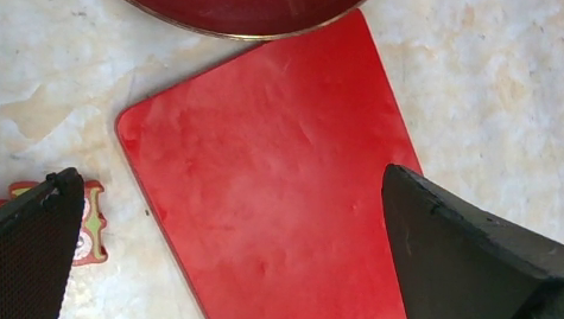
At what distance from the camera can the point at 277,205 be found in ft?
1.216

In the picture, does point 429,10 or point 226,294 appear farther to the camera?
point 429,10

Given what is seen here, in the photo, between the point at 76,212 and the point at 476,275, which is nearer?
the point at 476,275

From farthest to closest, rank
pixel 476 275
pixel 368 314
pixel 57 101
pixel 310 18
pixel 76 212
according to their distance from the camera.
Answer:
pixel 368 314 → pixel 310 18 → pixel 57 101 → pixel 76 212 → pixel 476 275

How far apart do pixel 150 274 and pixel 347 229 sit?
15.0 cm

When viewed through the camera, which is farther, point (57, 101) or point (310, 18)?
point (310, 18)

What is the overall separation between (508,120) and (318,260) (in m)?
0.221

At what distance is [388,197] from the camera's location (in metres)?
0.147

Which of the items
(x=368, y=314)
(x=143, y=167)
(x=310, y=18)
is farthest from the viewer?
(x=368, y=314)

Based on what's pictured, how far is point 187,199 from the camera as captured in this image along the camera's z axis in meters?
0.340

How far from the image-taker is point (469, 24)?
441mm

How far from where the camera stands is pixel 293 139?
1.214 ft

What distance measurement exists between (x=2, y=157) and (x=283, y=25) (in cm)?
20.0

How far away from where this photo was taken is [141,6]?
0.292 metres

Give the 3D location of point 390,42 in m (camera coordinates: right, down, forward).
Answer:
(0.085, -0.093, 0.407)

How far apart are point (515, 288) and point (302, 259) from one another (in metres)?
0.306

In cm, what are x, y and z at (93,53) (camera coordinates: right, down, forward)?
(-11.8, -6.6, 30.8)

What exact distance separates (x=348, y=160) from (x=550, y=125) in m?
0.227

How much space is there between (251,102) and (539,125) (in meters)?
0.292

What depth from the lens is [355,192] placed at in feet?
1.312

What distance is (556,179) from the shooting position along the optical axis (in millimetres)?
508

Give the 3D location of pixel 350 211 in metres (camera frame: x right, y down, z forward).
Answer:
(0.051, 0.039, 0.400)

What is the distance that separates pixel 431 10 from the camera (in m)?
0.422
